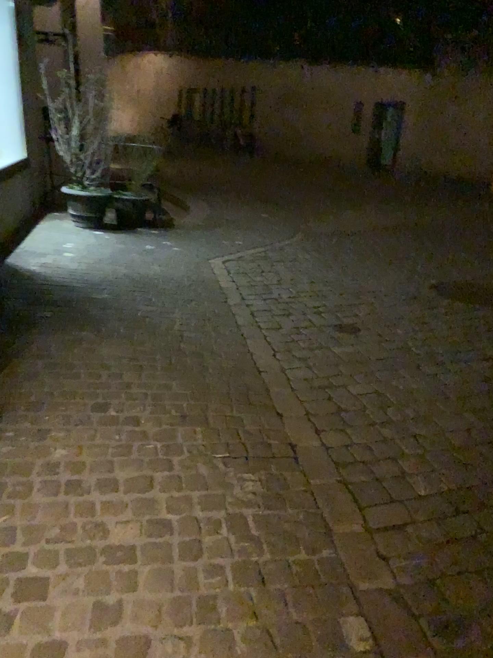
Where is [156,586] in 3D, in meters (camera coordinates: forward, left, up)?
(1.58, 0.26, -0.77)

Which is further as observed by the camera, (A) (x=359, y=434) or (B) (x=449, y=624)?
(A) (x=359, y=434)

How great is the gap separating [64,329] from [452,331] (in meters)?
2.55

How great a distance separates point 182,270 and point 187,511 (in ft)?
10.4

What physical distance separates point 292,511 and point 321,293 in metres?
2.85

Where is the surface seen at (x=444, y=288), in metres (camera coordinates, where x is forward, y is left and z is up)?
(4.80, -1.76, 0.30)

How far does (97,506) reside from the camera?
1.86 m

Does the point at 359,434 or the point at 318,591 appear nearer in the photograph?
the point at 318,591

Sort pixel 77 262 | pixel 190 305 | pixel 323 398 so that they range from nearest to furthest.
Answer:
pixel 323 398 → pixel 190 305 → pixel 77 262

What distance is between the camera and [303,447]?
92.3 inches

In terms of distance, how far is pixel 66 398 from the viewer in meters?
2.51

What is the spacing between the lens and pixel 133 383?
8.92 feet

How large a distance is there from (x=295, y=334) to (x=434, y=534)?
1888mm

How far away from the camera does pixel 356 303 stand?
14.3ft

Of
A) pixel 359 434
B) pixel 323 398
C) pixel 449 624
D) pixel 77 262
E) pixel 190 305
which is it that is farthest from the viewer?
pixel 77 262

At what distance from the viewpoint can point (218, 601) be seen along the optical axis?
1548 mm

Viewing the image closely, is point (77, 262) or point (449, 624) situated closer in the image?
point (449, 624)

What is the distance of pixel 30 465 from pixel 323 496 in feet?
3.63

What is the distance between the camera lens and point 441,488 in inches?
83.9

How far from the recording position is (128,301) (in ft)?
12.7

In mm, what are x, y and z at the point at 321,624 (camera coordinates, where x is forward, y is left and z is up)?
(1501, -209, -837)

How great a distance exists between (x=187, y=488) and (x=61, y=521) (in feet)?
1.48

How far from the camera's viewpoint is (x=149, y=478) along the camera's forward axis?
203 cm
